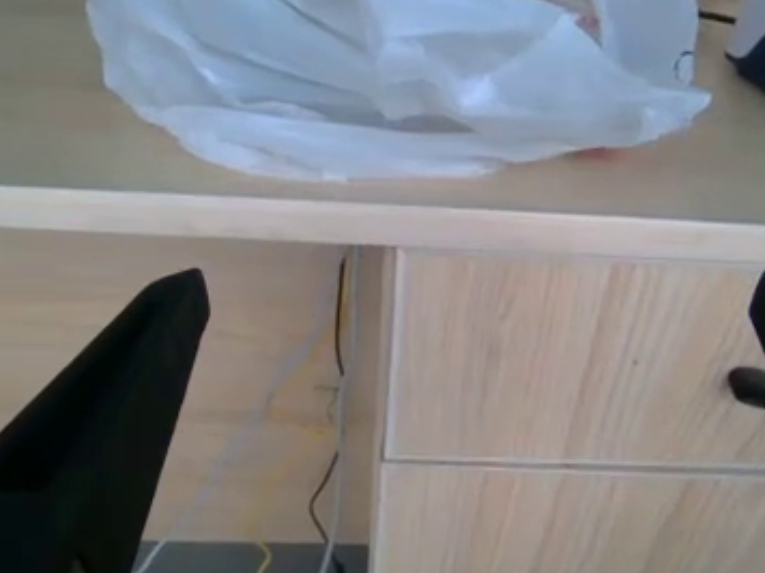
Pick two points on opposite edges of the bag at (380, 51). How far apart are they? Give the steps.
Physical size: about 27.1 cm
Edges: (99, 51), (695, 51)
Size in the image = 695 - 99 = 596 px
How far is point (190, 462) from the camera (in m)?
1.060
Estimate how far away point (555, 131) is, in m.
0.235
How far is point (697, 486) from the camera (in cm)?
38.3
